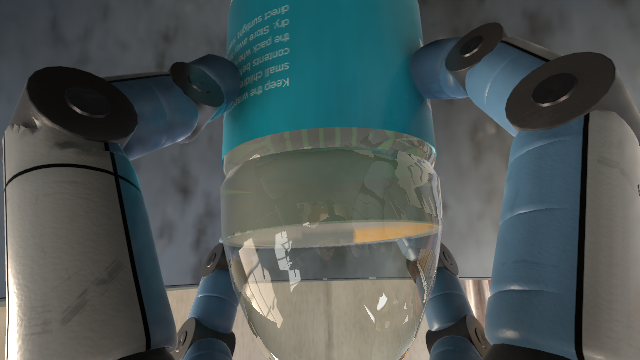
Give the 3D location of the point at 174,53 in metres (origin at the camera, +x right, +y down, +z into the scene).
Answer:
(-0.088, -0.077, 0.203)

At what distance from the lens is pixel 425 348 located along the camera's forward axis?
2741 mm

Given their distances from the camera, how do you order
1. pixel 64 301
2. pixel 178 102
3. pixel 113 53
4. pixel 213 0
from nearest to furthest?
pixel 64 301
pixel 178 102
pixel 113 53
pixel 213 0

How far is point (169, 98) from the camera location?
7.9 cm

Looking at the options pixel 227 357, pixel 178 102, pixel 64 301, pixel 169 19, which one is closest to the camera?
pixel 64 301

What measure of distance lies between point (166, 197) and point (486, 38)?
17.1cm

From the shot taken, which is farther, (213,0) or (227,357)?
(213,0)

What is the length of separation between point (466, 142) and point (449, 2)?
0.095 meters

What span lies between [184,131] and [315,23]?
0.167ft

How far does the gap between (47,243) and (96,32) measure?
16.9 centimetres

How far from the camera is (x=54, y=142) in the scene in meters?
0.053

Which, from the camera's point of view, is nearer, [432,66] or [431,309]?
[432,66]

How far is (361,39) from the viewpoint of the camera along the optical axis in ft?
0.333

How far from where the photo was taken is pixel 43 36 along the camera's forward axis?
14.9 cm

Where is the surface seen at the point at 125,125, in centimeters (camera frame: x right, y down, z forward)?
(-3.7, -1.0, 6.4)

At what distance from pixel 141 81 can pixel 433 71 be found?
79 millimetres

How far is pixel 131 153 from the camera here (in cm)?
7.1

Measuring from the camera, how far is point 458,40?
3.82 inches

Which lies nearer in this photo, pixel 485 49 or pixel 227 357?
pixel 485 49

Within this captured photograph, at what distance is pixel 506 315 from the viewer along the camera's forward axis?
0.151 ft

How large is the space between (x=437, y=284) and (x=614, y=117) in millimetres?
97

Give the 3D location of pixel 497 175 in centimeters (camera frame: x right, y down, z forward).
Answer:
(10.0, -0.3, 19.0)

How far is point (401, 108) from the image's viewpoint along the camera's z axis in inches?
4.01
